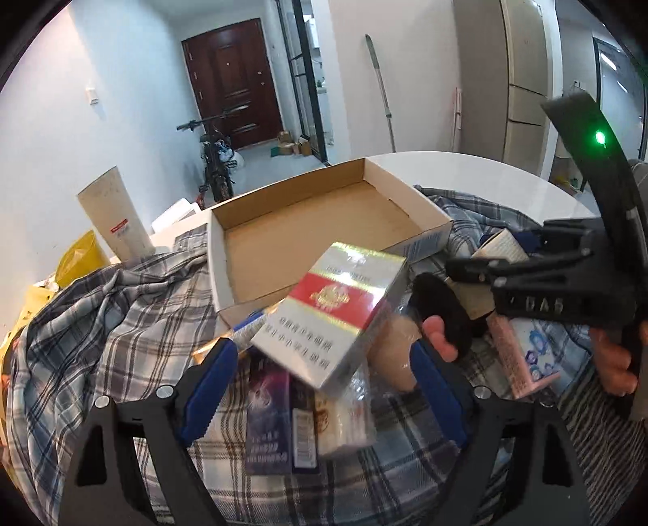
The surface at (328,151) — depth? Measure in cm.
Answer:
247.6cm
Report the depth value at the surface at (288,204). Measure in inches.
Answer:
13.6in
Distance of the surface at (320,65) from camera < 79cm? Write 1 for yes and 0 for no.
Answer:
0
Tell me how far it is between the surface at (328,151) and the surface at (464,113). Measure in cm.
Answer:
151.8cm
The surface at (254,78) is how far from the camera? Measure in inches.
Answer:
110.1in
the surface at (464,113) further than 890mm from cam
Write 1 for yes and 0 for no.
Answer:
1
